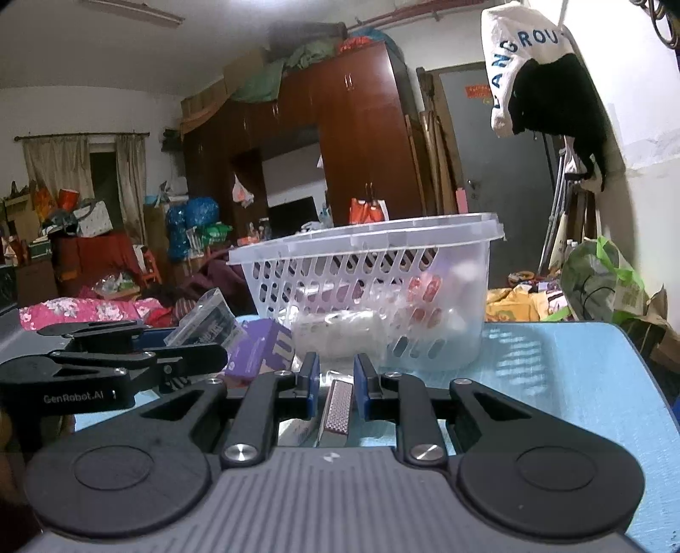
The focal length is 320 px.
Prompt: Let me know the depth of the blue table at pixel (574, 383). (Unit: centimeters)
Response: approx. 19.3 cm

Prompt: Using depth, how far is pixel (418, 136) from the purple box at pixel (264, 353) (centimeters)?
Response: approx. 255.7 cm

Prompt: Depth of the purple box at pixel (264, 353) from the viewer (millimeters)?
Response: approx. 239 mm

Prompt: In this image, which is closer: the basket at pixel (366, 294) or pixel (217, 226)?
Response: the basket at pixel (366, 294)

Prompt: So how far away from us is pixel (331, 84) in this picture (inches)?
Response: approx. 91.7 in

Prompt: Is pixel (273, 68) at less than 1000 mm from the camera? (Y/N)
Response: N

